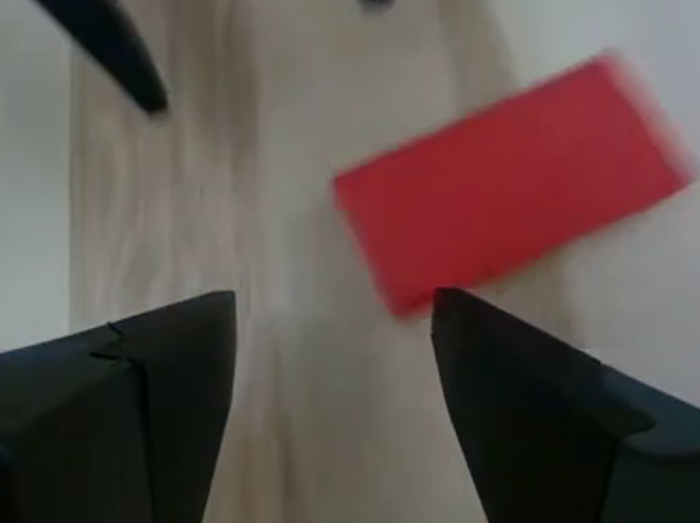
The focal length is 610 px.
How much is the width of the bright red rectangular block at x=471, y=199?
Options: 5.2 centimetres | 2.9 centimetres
2.9 centimetres
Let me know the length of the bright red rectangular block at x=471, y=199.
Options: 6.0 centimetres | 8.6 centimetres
6.0 centimetres
